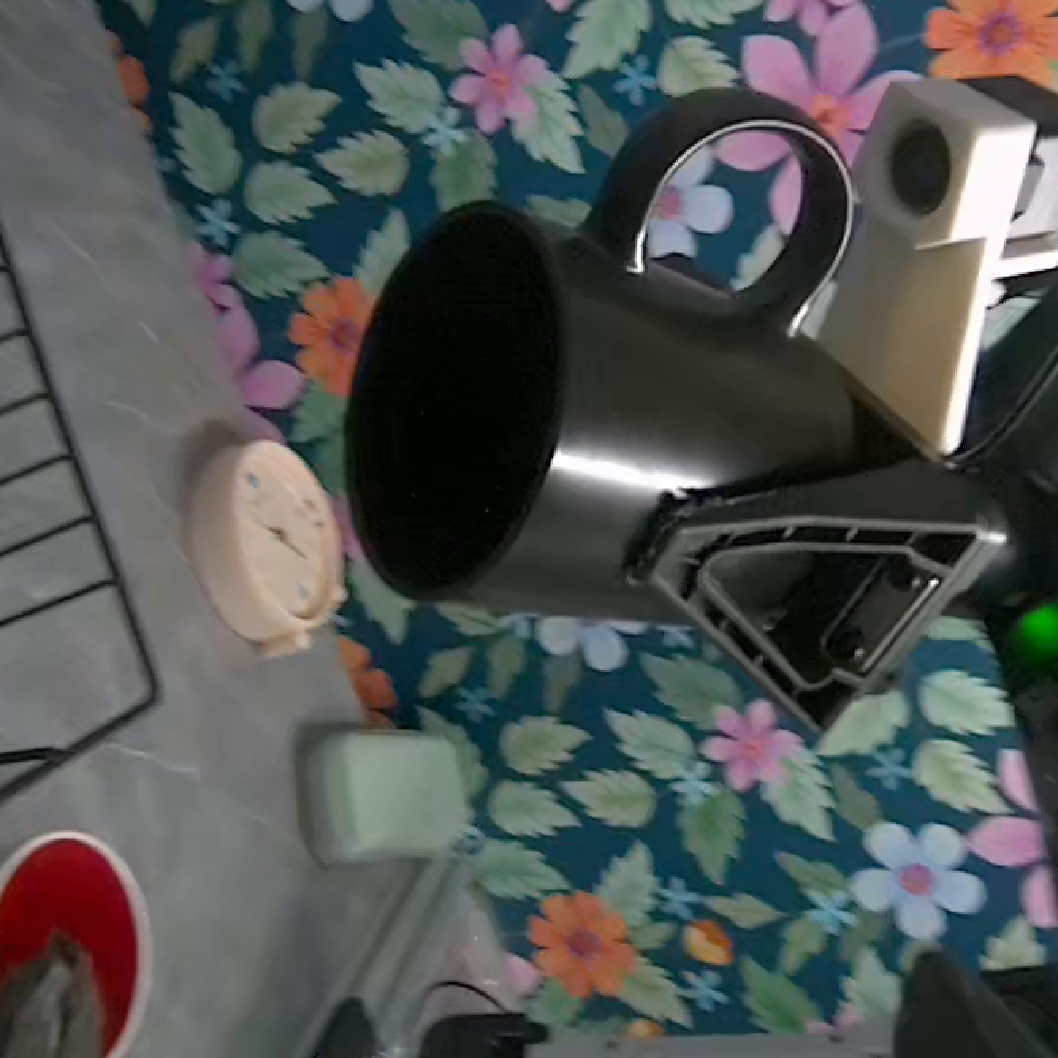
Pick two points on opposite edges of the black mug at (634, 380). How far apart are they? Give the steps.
Physical size ~ 12.3 cm
Opposite edges: (353, 522), (823, 286)
Size in pixels = sqrt((823 - 353)**2 + (522 - 286)**2) = 526 px
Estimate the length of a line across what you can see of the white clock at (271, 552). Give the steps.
Physical size ~ 12.6 cm
Opposite edges: (222, 453), (311, 632)
Size in pixels = sqrt((311 - 222)**2 + (632 - 453)**2) = 200 px
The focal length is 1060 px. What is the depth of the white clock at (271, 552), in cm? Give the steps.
Depth = focal length * physical size / size in pixels = 1060 * 12.6 / 200 = 66.8 cm
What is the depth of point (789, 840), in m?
0.81
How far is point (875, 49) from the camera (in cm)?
70.8
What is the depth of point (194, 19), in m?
0.82
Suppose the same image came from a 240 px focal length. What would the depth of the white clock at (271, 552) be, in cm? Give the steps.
Depth = focal length * physical size / size in pixels = 240 * 12.6 / 200 = 15.1 cm
